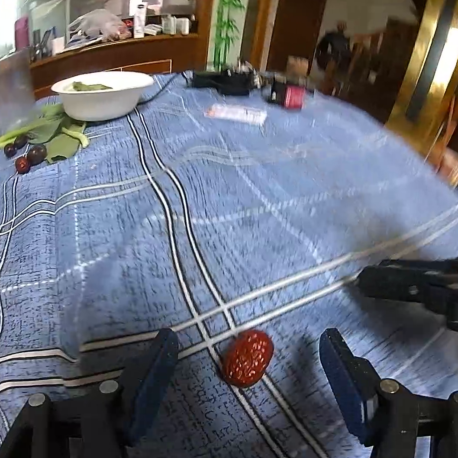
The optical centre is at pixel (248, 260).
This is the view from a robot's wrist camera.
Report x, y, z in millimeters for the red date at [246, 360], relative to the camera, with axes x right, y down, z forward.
-1, 46, 118
